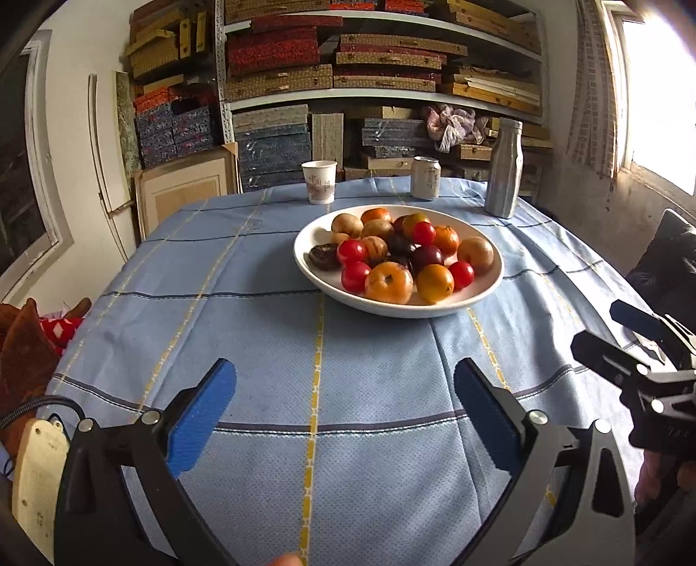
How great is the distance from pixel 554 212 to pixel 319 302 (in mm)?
1809

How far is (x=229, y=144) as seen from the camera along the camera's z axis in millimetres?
1117

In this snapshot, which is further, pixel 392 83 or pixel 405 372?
pixel 392 83

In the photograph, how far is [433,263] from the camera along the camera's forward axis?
27.8 centimetres

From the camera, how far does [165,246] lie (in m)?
0.408

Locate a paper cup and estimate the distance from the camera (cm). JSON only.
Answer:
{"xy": [320, 182], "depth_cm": 50.6}

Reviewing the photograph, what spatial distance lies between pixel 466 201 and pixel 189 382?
619 mm

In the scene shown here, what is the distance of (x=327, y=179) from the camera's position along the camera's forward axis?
50.7cm

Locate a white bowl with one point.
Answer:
(487, 283)

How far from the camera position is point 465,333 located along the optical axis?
0.782 ft

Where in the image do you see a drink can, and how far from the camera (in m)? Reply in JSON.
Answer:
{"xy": [425, 177], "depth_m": 0.513}

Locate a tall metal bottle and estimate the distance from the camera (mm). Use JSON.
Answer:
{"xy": [505, 168], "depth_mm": 426}

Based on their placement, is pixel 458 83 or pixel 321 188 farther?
pixel 458 83

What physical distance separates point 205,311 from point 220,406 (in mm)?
216

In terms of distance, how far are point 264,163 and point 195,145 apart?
1.425ft

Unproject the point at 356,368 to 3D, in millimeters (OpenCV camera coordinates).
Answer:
(10, 67, 215)

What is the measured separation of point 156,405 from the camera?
0.175 metres

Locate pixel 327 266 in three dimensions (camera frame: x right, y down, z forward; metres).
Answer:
(-0.019, -0.024, 0.305)

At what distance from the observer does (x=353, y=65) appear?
3.275ft

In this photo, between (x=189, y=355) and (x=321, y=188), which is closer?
(x=189, y=355)

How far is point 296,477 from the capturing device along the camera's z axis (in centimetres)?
14.0
